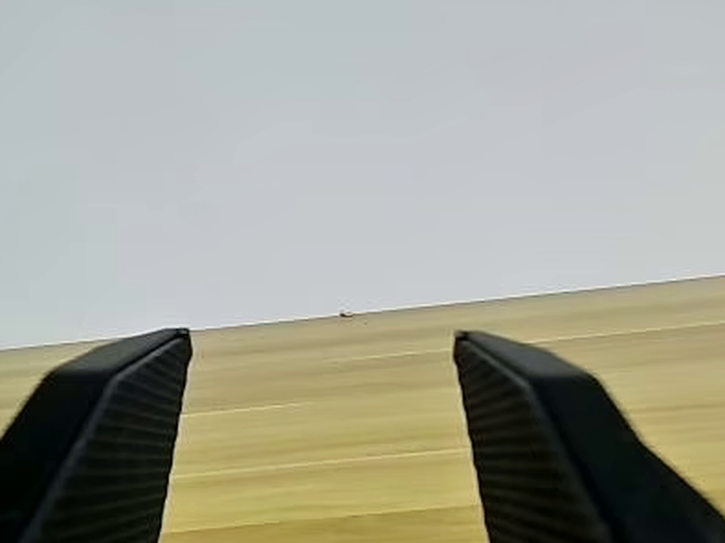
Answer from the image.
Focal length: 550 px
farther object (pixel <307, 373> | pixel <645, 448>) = Pixel <307, 373>
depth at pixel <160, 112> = 0.69 meters
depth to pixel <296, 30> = 0.69 meters
